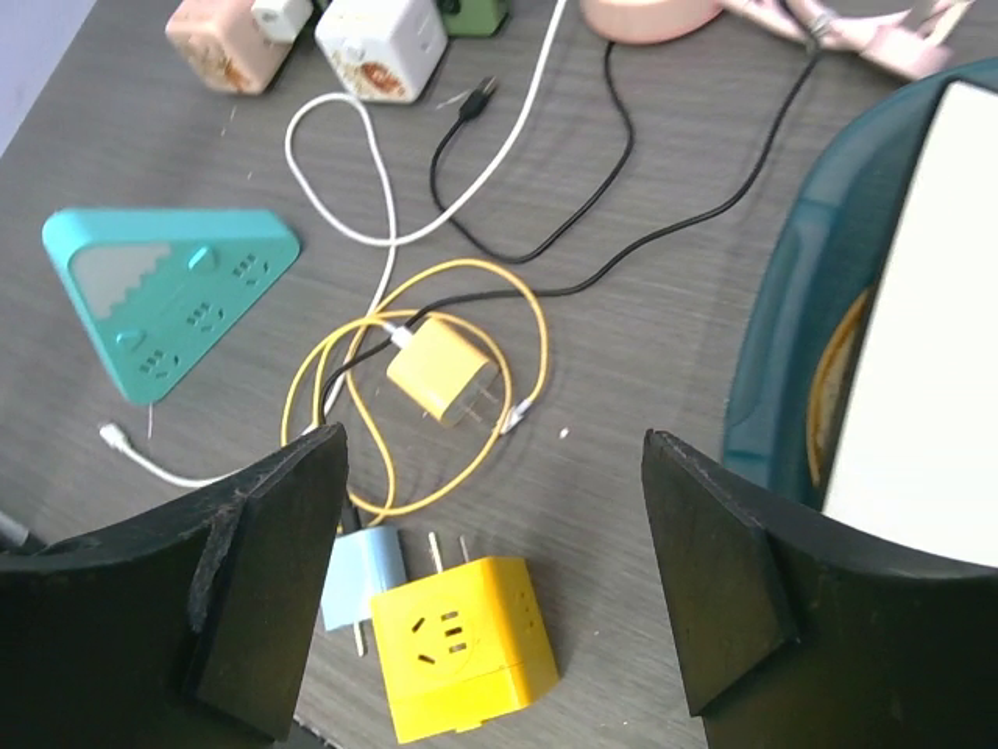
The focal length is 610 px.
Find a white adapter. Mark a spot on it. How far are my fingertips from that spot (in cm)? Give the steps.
Where the fingertips would meet: pixel (489, 447), depth ~ 14.9 cm
White adapter: pixel (382, 46), depth ~ 36.5 cm
Ahead = object depth - fingertip depth = 36.5 - 14.9 = 21.6 cm
Right of the fingertips ~ -6.9 cm
Down from the fingertips ~ -21.5 cm
Total distance = sqrt(ahead**2 + right**2 + down**2) = sqrt(21.6**2 + (-6.9)**2 + (-21.5)**2) = 31.2 cm
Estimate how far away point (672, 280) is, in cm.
32.3
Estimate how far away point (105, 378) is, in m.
0.429
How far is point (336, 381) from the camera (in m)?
0.367
